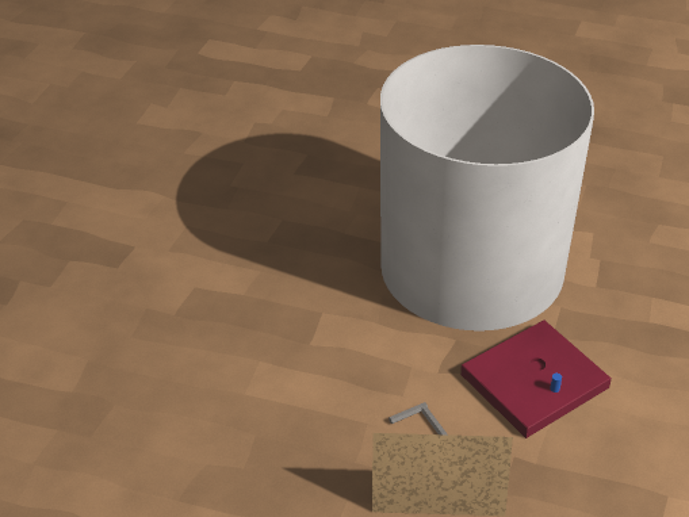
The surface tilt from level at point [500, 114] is 90°.
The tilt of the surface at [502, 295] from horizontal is 90°.
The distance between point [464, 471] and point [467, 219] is 0.139 m.
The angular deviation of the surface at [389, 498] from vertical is 15°.
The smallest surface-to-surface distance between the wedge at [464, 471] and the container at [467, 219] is 0.120 m.
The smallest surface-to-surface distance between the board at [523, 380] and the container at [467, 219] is 0.011 m.
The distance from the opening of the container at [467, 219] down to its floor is 0.121 m.
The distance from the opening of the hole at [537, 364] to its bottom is 0.003 m.
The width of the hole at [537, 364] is 0.010 m.
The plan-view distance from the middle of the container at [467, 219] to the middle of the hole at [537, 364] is 0.099 m.
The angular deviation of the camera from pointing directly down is 48°.
